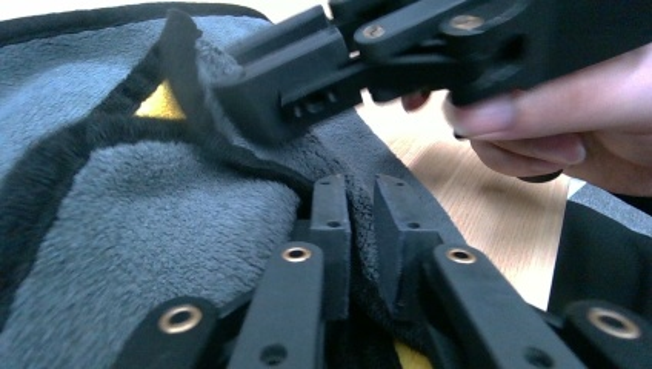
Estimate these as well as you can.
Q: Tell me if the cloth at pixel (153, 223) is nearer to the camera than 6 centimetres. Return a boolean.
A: false
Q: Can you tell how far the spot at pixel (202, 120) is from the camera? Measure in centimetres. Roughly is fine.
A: 10 centimetres, roughly.
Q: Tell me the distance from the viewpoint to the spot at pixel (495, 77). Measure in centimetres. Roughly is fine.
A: Approximately 9 centimetres.
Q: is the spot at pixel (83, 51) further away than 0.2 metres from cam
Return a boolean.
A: false
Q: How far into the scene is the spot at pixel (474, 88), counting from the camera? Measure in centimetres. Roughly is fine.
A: 9 centimetres or so.
